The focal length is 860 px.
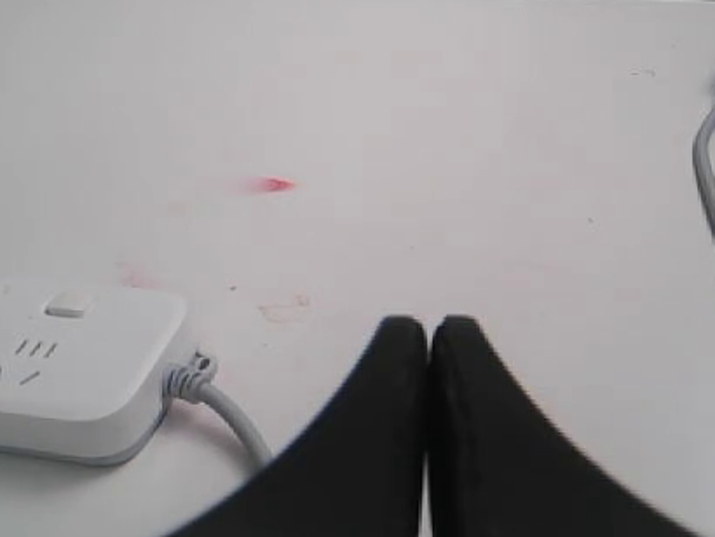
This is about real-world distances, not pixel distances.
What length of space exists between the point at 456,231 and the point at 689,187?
0.13m

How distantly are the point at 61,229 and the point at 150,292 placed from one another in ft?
0.38

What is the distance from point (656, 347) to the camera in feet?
1.17

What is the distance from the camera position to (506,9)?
0.63m

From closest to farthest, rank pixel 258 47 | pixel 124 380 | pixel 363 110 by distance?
pixel 124 380 < pixel 363 110 < pixel 258 47

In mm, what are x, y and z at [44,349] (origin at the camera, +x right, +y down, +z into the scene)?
(-119, 30, 345)

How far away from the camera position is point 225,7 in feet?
2.21

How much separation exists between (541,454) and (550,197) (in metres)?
0.37

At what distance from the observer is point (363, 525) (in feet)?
0.22

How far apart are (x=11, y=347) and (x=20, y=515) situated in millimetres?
62

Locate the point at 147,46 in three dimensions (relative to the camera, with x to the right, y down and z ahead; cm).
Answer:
(-15.3, -16.2, 62.8)

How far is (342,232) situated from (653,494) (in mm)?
195

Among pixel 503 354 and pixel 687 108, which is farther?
pixel 687 108

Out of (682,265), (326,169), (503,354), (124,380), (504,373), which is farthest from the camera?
(326,169)

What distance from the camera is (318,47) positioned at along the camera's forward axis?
0.60 meters

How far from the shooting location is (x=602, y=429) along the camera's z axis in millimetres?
327

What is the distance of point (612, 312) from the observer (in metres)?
0.37

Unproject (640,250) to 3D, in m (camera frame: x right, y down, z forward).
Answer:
(0.135, -0.008, 0.403)

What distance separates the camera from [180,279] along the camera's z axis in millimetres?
418

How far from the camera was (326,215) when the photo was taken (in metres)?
0.45

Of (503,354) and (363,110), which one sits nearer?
(503,354)

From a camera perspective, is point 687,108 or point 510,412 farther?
point 687,108

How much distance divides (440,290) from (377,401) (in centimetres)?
30.3
